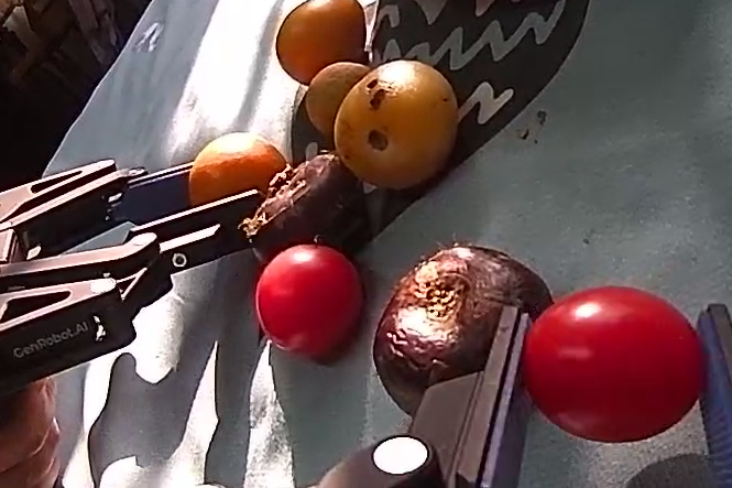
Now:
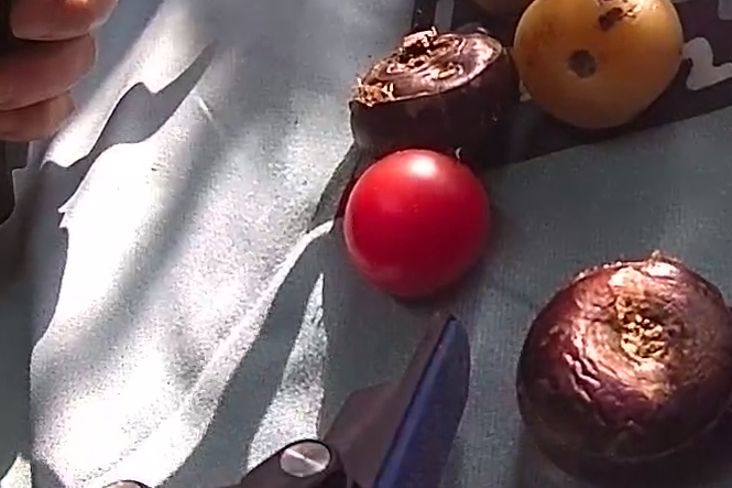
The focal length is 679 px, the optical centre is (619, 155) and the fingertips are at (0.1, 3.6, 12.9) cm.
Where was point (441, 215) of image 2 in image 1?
[316, 285]
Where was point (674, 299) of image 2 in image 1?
[458, 268]
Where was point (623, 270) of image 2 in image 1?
[425, 264]
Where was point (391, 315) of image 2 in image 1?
[319, 374]
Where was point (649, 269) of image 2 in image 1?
[442, 255]
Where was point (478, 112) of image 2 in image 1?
[325, 206]
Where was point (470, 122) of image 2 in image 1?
[322, 215]
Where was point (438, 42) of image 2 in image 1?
[294, 172]
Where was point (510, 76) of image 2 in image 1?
[343, 172]
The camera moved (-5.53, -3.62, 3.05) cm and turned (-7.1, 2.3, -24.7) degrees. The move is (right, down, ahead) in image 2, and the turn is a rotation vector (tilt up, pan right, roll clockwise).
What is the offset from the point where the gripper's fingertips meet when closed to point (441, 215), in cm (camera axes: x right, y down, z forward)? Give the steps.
In image 1: (316, 285)
Lens distortion: too large to triangulate
Depth ≈ 13.3 cm
Right of the camera = (x − centre x) × depth ÷ focal length = (441 − 619) × 13.3 ÷ 679 = -3.5 cm
Down from the camera = (y − centre y) × depth ÷ focal length = (215 − 155) × 13.3 ÷ 679 = 1.2 cm
From the fingertips = (right, down, depth) − fingertips = (-3.5, 1.2, 13.3) − (0.1, 3.6, 12.9) = (-3.6, -2.4, 0.4) cm
If I closed now, would that point be between the fingertips? no
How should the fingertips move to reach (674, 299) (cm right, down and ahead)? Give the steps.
In image 1: (458, 268)
Lens distortion: small
Without the rotation = (458, 268) rotated by (7.1, -2.3, 24.7) degrees = (416, 103)
Parallax in x = 416 − 674 = -258 px
Pixels from centre = 416 − 619 = -203 px
Depth = (focal length × move right − pixels from centre × move ahead) ÷ parallax = (679 × (-5.53) − (-203) × 3.05) ÷ (-258) = (-3754.87 − (-619.15)) ÷ (-258) = -3135.72 ÷ (-258) = 12.2 cm
Right of the camera = (x − centre x) × depth ÷ focal length = (674 − 619) × 12.2 ÷ 679 = 1.0 cm
Down from the camera = (y − centre y) × depth ÷ focal length = (299 − 155) × 12.2 ÷ 679 = 2.6 cm
From the fingertips = (right, down, depth) − fingertips = (1.0, 2.6, 12.2) − (0.1, 3.6, 12.9) = (0.9, -1.0, -0.7) cm
If I closed now, would that point be between the fingertips? maybe
